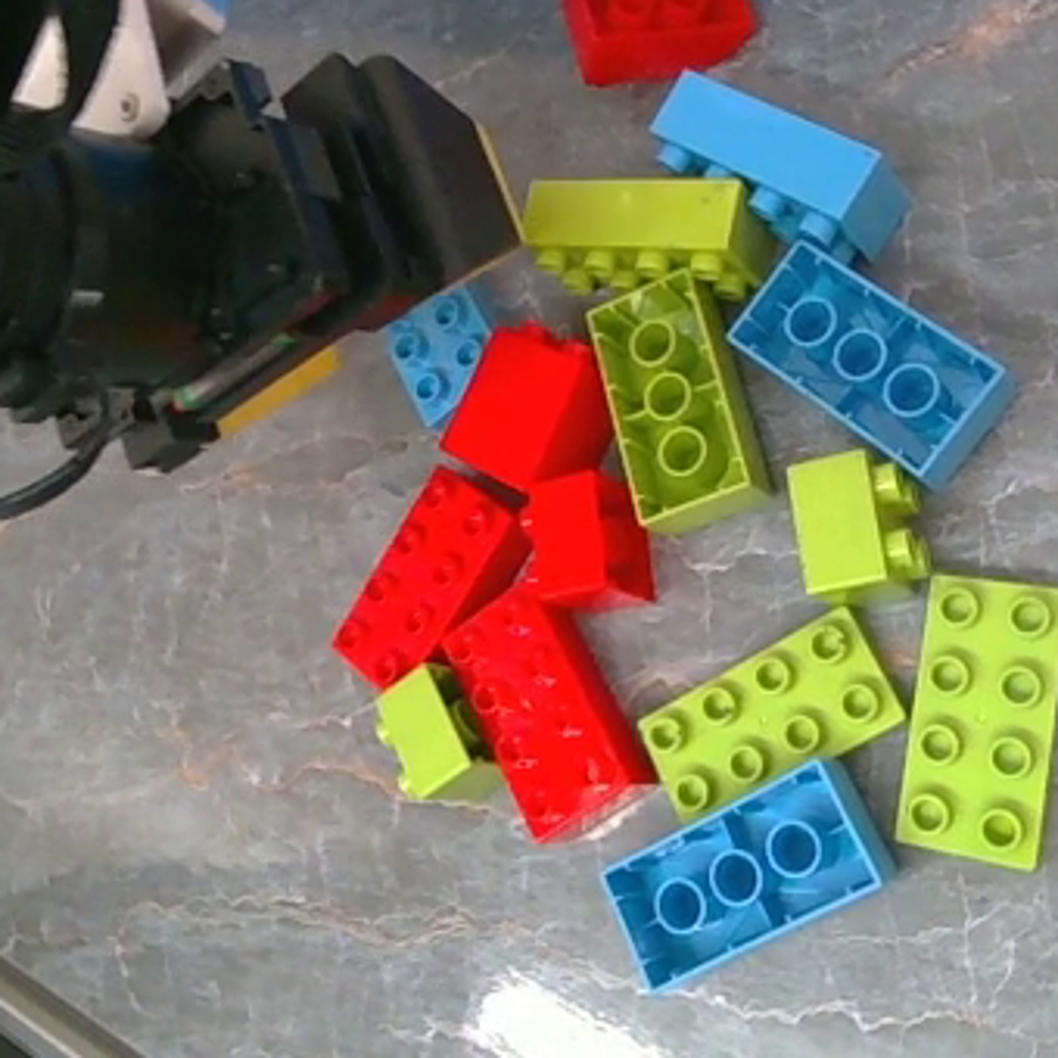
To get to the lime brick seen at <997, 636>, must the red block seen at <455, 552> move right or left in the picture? right
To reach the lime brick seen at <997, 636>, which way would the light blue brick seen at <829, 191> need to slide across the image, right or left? right
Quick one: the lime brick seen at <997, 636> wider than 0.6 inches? yes
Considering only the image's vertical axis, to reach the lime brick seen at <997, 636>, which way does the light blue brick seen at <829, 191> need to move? down
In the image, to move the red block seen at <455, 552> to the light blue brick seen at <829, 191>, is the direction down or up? up
